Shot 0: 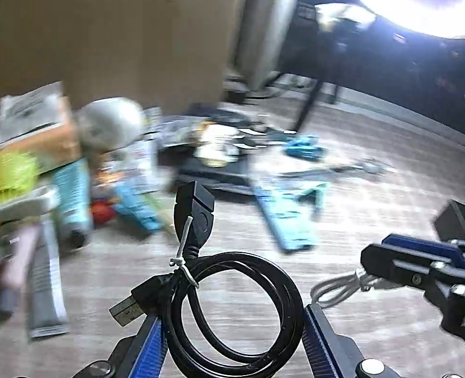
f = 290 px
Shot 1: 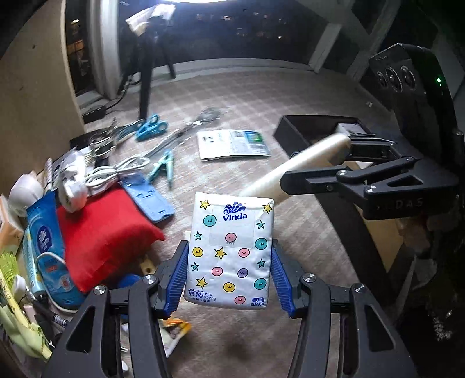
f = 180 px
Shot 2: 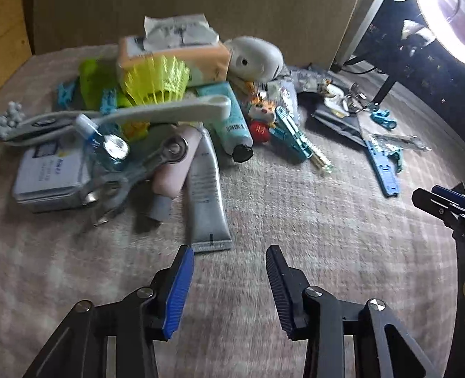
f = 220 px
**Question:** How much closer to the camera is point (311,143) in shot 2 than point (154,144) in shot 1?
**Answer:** 3.5 centimeters

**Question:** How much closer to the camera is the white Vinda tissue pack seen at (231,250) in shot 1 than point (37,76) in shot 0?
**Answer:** 19.6 centimeters

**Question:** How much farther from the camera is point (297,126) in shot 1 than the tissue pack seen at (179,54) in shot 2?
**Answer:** 12.4 centimeters

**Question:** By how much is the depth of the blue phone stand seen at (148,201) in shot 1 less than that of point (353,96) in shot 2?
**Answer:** 8.2 centimeters

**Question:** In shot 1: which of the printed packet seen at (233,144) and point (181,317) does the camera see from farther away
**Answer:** the printed packet seen at (233,144)

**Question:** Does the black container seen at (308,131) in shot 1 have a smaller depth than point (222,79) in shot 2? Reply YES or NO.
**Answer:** NO

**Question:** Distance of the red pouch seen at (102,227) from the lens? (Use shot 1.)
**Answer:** roughly 12.9 centimeters

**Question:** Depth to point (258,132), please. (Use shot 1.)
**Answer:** roughly 29.7 centimeters

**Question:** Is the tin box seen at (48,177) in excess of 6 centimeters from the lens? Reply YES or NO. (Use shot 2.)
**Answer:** YES

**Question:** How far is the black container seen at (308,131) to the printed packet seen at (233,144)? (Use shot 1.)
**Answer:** roughly 17.1 centimeters

